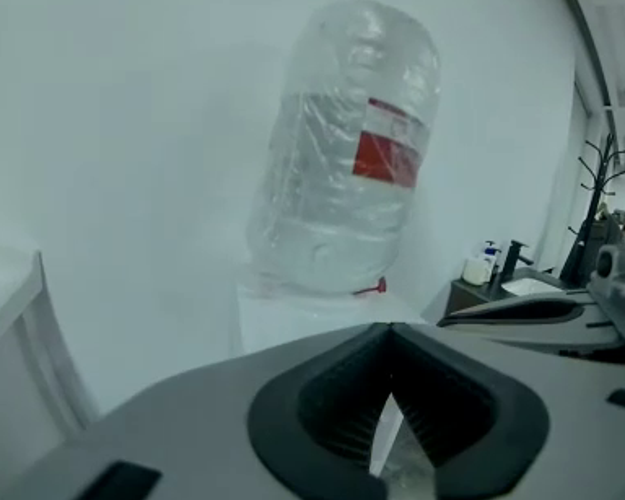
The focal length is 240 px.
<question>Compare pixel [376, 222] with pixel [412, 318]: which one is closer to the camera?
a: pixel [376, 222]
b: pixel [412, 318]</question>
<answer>a</answer>
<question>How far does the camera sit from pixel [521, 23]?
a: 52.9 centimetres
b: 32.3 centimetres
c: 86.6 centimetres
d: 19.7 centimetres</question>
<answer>a</answer>
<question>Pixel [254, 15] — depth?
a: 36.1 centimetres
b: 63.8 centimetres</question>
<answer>a</answer>
